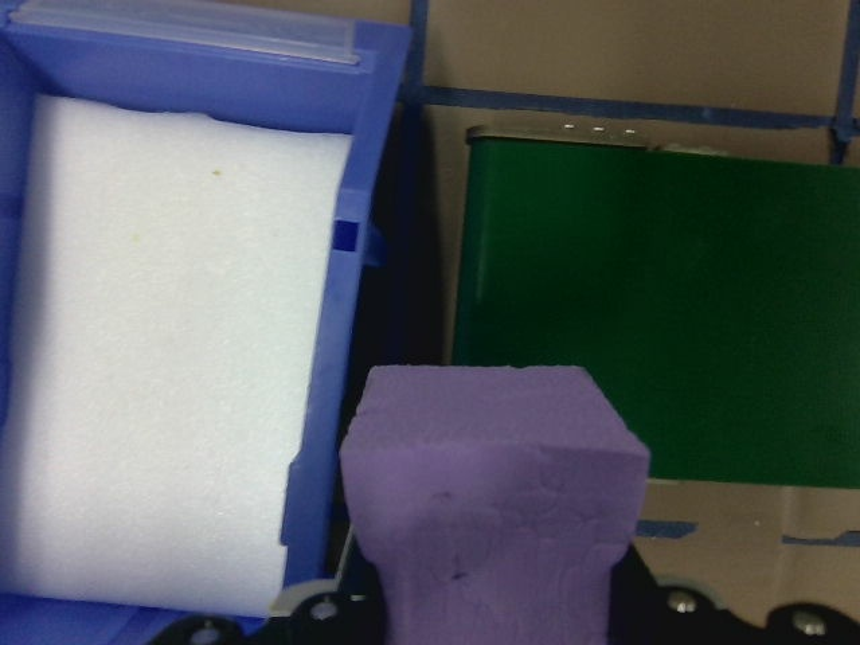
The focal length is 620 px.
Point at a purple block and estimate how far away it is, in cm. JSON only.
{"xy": [493, 480], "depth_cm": 14.6}
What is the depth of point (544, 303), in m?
0.286
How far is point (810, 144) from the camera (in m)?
0.350
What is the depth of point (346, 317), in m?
0.224
